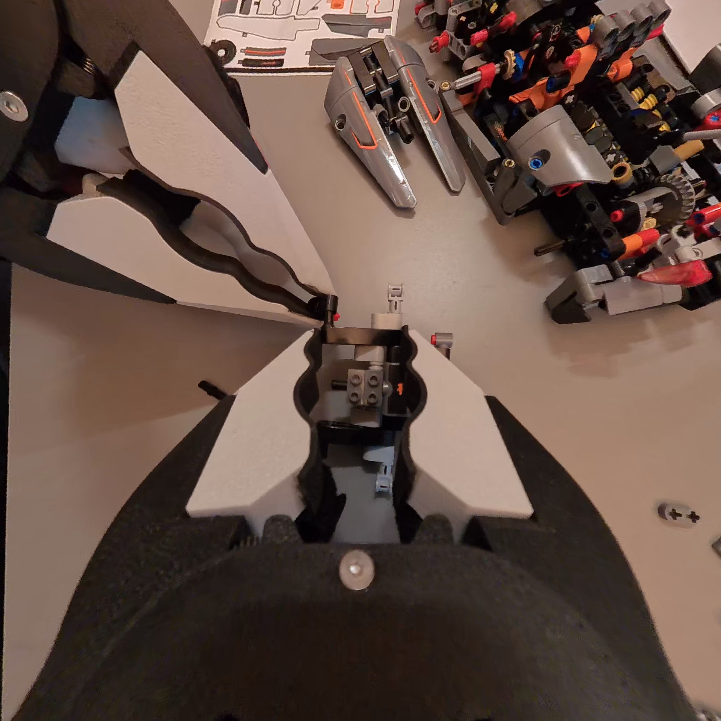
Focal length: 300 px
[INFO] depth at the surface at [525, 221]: 0.182 metres
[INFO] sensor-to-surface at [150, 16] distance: 0.079 metres
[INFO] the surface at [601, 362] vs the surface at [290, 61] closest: The surface at [601, 362]
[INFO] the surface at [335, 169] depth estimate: 0.202 metres
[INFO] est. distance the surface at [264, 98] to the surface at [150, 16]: 0.175 metres
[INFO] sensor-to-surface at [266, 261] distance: 0.192 metres
